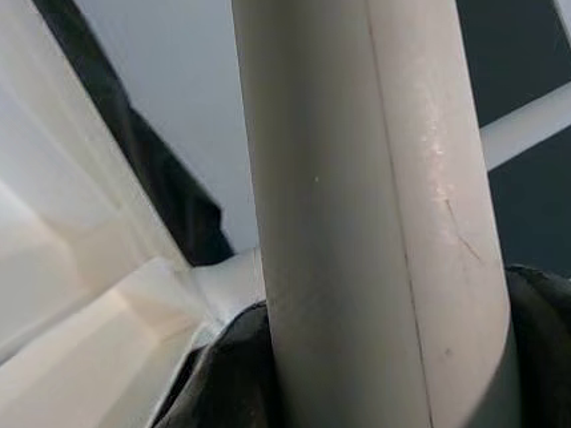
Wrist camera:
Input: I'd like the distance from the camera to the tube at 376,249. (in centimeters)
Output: approximately 6.8cm
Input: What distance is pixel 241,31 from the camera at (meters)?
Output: approximately 0.081m
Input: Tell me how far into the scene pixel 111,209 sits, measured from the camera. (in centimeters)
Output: approximately 31.0cm
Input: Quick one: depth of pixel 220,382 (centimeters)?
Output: approximately 6.8cm
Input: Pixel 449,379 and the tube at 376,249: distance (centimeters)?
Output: approximately 1.8cm
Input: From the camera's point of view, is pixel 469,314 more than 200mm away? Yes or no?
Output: no
